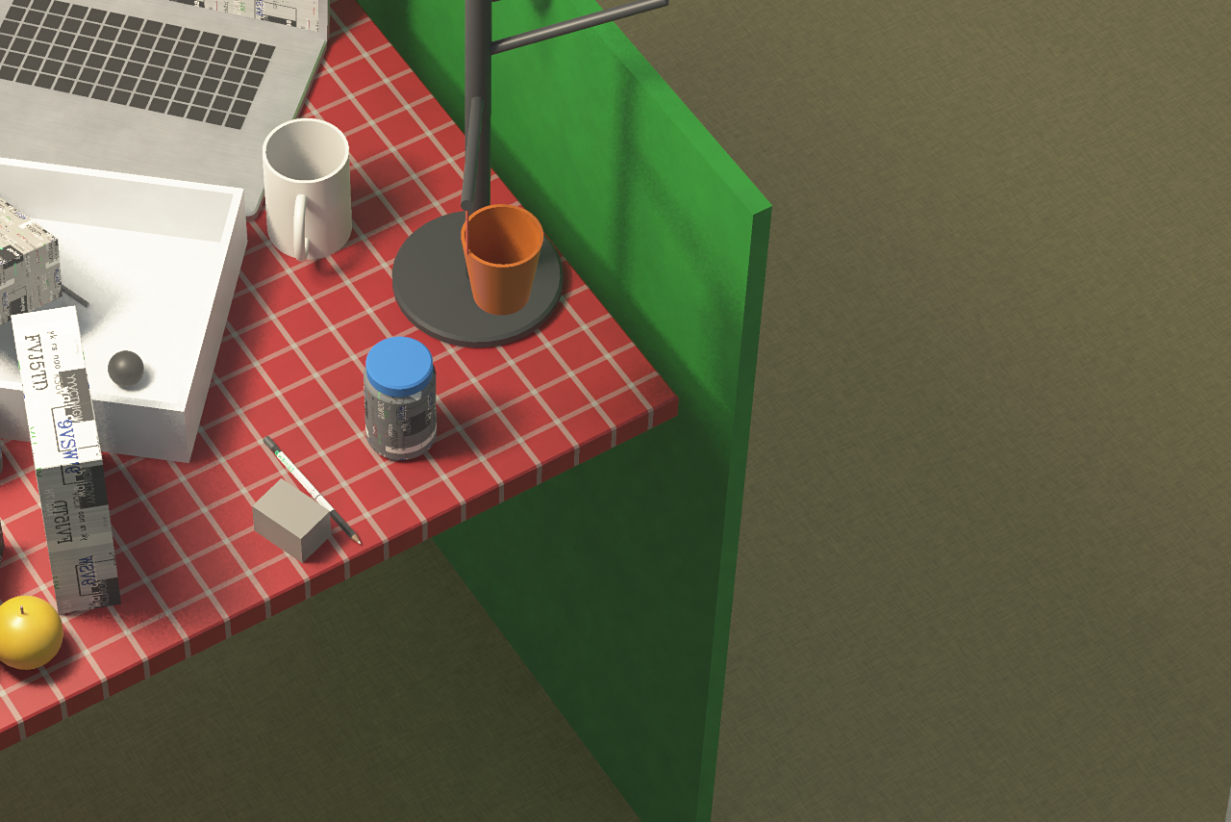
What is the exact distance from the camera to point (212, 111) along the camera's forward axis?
3506 mm

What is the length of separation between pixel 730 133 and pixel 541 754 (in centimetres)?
97.4

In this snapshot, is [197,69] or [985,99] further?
[985,99]

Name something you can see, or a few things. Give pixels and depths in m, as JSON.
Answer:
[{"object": "jar", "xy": [400, 398], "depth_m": 3.206}, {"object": "box", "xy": [66, 459], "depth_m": 3.006}]

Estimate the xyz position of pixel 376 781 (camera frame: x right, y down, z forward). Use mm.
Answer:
(-269, 416, 4141)

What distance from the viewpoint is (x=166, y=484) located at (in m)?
3.254

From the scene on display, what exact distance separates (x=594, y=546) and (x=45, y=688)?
2.900 feet

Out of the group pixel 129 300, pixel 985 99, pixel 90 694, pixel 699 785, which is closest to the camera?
pixel 90 694

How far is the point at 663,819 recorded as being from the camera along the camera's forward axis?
4052mm

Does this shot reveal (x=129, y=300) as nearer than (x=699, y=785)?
Yes

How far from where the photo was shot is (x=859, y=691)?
423.4 centimetres

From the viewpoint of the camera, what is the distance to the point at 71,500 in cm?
304.2

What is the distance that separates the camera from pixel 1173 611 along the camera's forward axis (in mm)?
4316

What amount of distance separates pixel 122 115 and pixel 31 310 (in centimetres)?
30.3

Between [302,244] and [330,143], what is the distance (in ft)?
0.357

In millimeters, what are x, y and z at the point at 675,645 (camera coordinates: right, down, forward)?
(62, 241, 3784)

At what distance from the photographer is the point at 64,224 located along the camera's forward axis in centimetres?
342.8

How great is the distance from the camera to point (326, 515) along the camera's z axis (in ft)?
10.486
